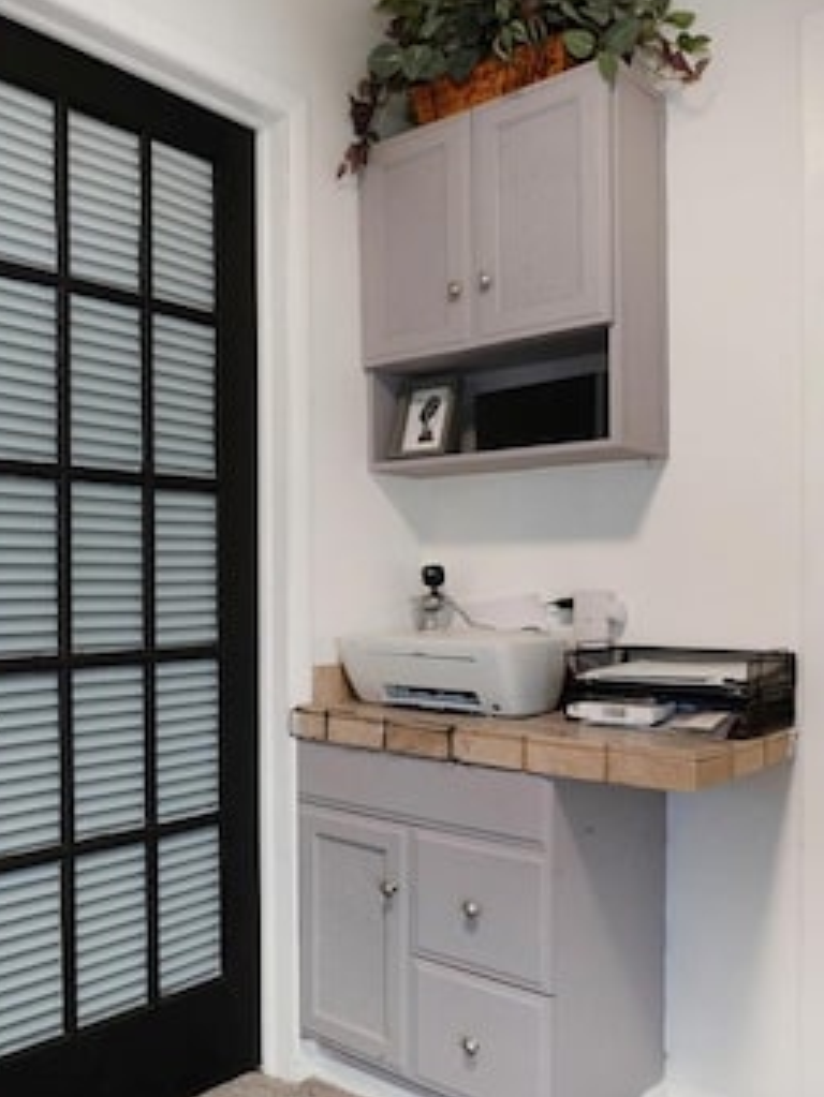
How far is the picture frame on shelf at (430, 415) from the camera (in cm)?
246.5
